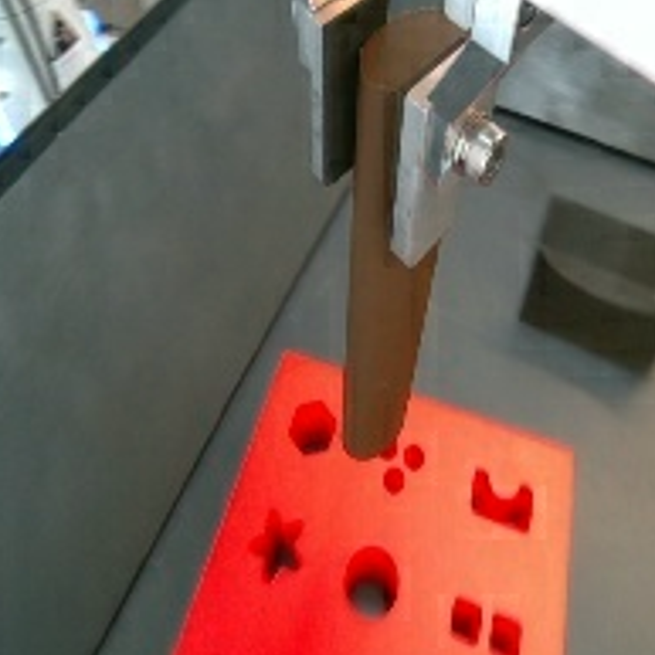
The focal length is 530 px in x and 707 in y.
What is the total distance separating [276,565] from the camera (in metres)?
0.397

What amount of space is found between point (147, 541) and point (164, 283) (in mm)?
153

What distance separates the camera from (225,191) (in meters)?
0.485

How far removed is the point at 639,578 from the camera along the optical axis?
391 millimetres

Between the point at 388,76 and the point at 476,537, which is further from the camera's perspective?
the point at 476,537

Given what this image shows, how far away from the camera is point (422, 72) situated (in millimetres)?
123

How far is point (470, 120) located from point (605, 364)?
1.427 ft

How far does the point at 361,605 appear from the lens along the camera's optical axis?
0.386 meters

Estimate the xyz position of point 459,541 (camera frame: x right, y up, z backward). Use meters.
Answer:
(0.090, -0.109, -0.361)

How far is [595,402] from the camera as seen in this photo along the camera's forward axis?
0.459 metres

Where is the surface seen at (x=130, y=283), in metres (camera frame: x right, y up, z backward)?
(-0.155, 0.026, -0.423)

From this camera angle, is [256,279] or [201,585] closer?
[201,585]

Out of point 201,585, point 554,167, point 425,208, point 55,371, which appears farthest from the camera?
point 554,167

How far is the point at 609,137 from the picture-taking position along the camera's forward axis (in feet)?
1.953

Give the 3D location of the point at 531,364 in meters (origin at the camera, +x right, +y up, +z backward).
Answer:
(0.186, -0.026, -0.480)

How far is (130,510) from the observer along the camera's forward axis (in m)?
0.410

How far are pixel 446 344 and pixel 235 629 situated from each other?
261mm

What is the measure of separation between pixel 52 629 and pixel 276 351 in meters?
0.234

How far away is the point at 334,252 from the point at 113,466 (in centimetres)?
26.1

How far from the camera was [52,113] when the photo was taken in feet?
1.400

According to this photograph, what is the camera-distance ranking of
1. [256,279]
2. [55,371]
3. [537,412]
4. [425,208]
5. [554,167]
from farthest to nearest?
[554,167], [256,279], [537,412], [55,371], [425,208]

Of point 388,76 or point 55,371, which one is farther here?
point 55,371

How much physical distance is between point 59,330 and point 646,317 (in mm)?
459
